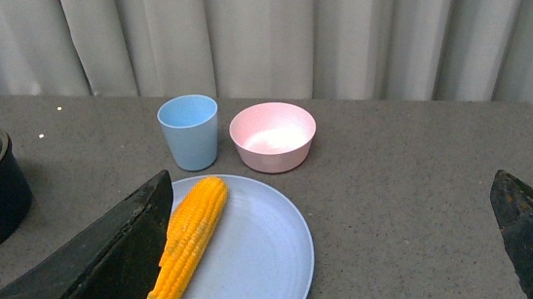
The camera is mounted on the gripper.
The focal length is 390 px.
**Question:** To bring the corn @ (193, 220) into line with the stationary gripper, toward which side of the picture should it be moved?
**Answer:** Right.

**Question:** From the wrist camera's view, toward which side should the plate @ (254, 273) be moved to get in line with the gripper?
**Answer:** Right.

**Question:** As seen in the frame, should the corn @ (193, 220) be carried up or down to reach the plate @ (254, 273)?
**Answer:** Down.

